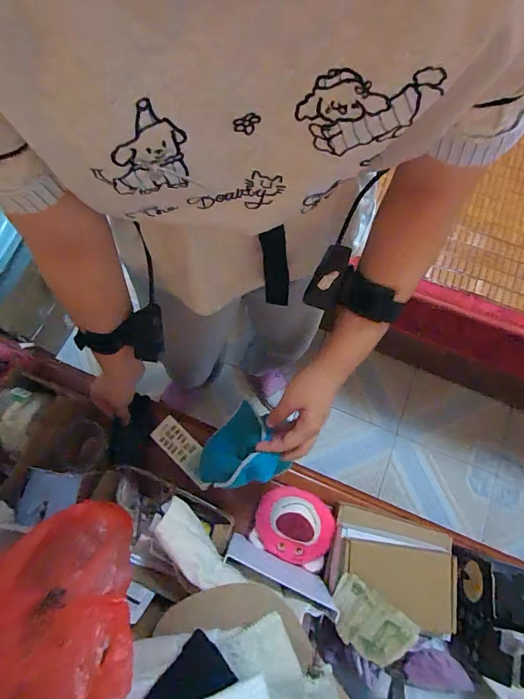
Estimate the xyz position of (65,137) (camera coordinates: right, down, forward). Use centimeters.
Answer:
(-11.0, -11.9, 21.2)

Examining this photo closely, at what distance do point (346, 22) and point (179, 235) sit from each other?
0.246 m

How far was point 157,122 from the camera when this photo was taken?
21.4 cm

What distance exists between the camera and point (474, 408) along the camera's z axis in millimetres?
1246

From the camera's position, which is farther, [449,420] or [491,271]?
[449,420]

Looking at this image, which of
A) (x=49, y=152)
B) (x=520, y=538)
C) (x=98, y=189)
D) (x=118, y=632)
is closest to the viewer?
(x=49, y=152)

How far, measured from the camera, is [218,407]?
1.165m

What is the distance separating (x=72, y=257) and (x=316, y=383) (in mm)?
280

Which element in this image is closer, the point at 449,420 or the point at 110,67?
the point at 110,67

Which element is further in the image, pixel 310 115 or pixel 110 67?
pixel 310 115

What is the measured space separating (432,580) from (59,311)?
118.6 centimetres

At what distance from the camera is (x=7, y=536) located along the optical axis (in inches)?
17.17

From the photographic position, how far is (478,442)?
1.220 m

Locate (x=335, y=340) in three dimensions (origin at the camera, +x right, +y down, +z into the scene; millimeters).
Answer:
(78, -10, 421)

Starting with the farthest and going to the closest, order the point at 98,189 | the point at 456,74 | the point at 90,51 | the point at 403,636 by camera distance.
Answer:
1. the point at 403,636
2. the point at 98,189
3. the point at 456,74
4. the point at 90,51

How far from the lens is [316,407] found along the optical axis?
43.3 cm

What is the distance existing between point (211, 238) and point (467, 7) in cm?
27.0

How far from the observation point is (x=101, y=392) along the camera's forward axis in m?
0.577

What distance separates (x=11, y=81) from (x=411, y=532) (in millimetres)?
673

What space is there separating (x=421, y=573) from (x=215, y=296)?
1.473 ft

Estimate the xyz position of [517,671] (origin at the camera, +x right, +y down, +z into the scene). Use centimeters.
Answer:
(29.5, 37.1, 47.6)

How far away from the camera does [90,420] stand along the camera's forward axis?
585 millimetres

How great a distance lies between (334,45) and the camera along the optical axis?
193 millimetres
